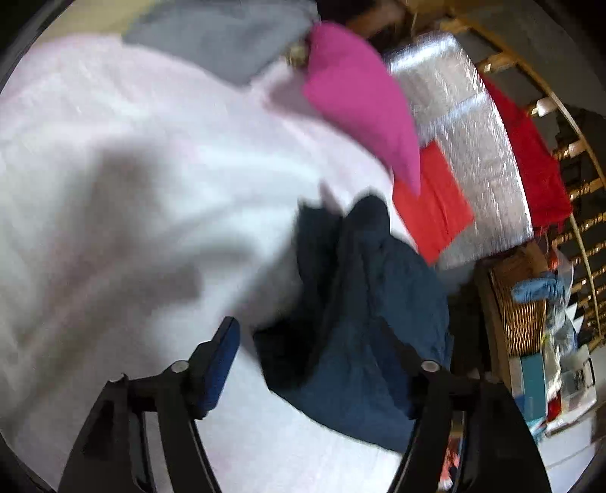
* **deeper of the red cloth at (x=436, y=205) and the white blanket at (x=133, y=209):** The red cloth
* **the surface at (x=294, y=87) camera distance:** 15.3 inches
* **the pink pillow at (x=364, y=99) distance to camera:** 12.9 inches
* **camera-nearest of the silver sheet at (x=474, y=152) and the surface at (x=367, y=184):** The surface at (x=367, y=184)
